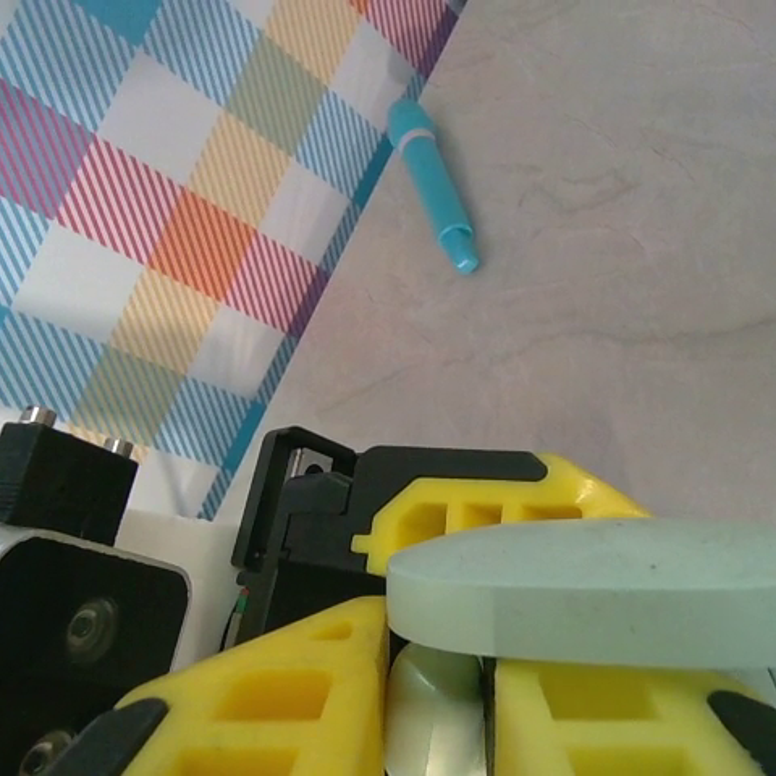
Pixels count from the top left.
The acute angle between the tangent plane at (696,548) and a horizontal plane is 67 degrees.
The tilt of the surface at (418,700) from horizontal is 22 degrees.
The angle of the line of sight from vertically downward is 51 degrees.
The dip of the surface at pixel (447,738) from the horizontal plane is 50 degrees.
